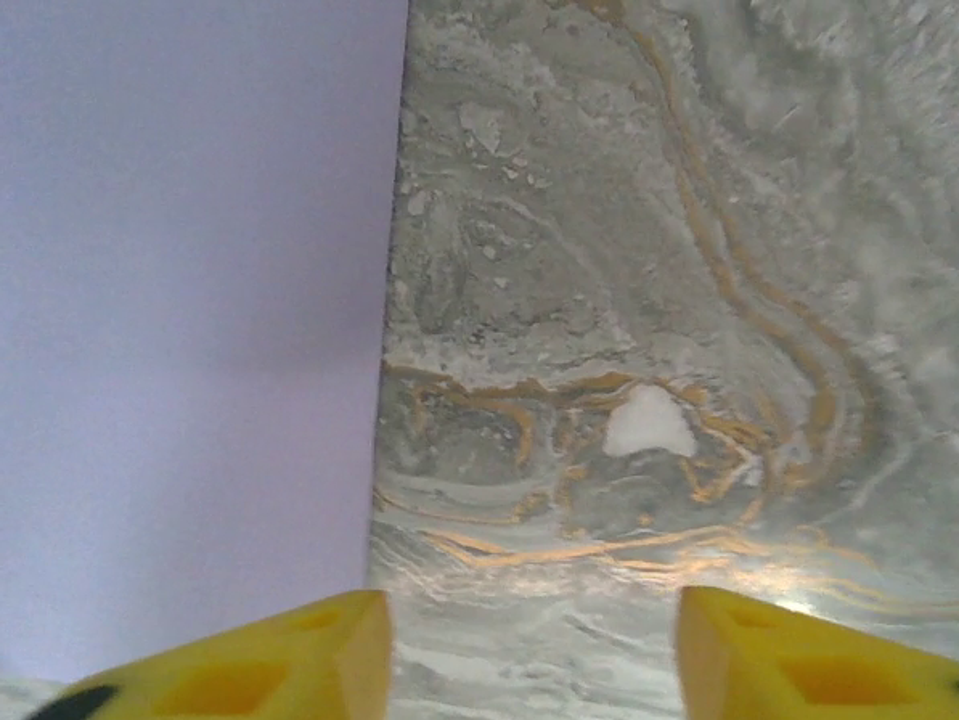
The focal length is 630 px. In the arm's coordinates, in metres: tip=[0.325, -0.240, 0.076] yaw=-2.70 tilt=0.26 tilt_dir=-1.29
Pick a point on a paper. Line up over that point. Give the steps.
Paper: pixel (198, 148)
Spot straight below the gripper: (520, 487)
Gap right in the picture ≈ -0.068 m
Gap up in the picture ≈ 0.076 m
Picture right, in the arm's axes = (cos(yaw), sin(yaw)) = (cos(-2.70), sin(-2.70)) = (-0.904, -0.427)
Picture up, in the arm's axes = (-sin(yaw), cos(yaw)) = (0.427, -0.904)
Move = gap right × picture right + gap up × picture up = -0.068 × (-0.904, -0.427) + 0.076 × (0.427, -0.904) = (0.094, -0.040) m
Target = tip + move = (0.325, -0.240) + (0.094, -0.040) = (0.419, -0.280) m
Length of the move = √(0.094² + (-0.040)²) = 0.102 m
Already lined up (within 0.02 m)? 0.102 ≥ 0.02, so no
